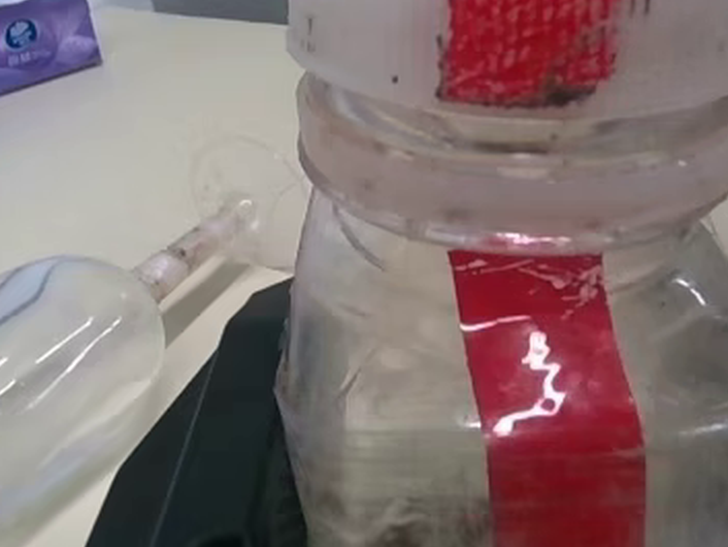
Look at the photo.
Which one is more in the foreground, pixel column 13, row 395 or pixel column 531, row 403? -> pixel column 531, row 403
Which one is more in the foreground, pixel column 97, row 339 or pixel column 419, row 533? -> pixel column 419, row 533
Say the depth of pixel column 304, row 116. -> about 6.7 centimetres
Where along the depth axis is pixel column 506, row 95, counting from the camera? -> about 5.6 centimetres
Please tell me the depth of pixel column 434, row 139 as seen from the camera. -> about 5.9 centimetres
